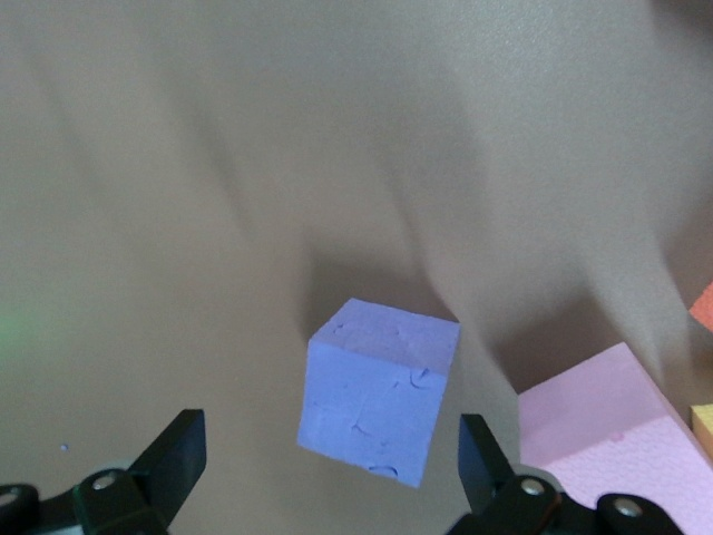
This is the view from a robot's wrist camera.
[request] Suppose the lilac block at (380, 359) is moved to where the pink block at (599, 428) now sits. Which way does it go in the image, right or left? Format: JSON
[reply] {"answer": "right"}
[request] For someone standing across from the camera and looking straight back at it, is the lilac block at (380, 359) to the left or right of the pink block at (599, 428)? Format: JSON
[reply] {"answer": "right"}
